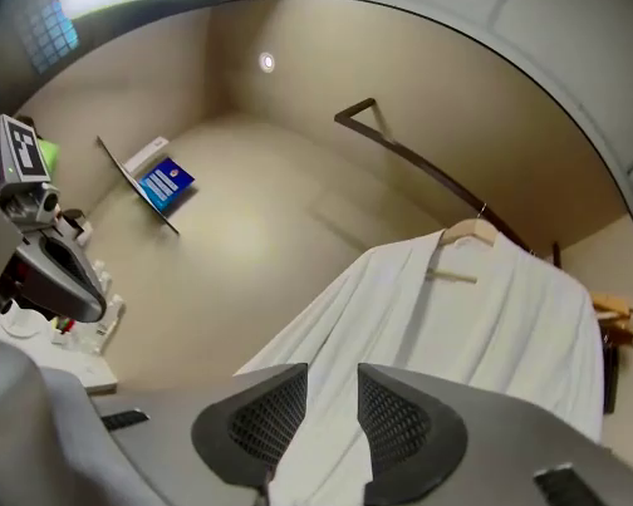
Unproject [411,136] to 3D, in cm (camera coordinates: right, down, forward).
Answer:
(29.5, -38.1, 51.9)

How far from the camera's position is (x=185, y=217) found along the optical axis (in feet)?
1.996

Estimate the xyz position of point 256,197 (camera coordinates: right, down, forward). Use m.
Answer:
(-0.213, -0.197, 0.661)

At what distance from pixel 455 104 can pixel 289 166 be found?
0.605 meters

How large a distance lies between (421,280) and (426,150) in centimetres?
47.1

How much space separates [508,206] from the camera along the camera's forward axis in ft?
1.407

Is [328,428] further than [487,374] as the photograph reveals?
Yes

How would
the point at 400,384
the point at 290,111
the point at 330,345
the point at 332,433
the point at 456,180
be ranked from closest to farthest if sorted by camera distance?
the point at 400,384
the point at 332,433
the point at 330,345
the point at 456,180
the point at 290,111

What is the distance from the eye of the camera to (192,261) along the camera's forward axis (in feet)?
1.785

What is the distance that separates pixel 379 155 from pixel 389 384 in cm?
74.4

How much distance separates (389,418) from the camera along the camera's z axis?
64 mm

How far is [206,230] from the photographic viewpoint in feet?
1.946

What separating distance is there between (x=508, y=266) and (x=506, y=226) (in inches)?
7.90

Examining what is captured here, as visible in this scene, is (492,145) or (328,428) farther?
(492,145)

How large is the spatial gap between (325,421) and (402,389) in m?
0.227

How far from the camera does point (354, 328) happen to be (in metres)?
0.307

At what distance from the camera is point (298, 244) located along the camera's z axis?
59.4 cm

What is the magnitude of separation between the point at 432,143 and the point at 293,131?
2.036 feet

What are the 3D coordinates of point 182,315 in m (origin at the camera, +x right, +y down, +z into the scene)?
(-0.385, 0.172, 0.473)

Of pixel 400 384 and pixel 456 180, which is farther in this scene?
pixel 456 180

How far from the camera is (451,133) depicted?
42.8 cm

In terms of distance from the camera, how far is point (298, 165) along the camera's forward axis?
74.6 cm

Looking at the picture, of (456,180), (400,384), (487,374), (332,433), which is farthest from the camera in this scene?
(456,180)
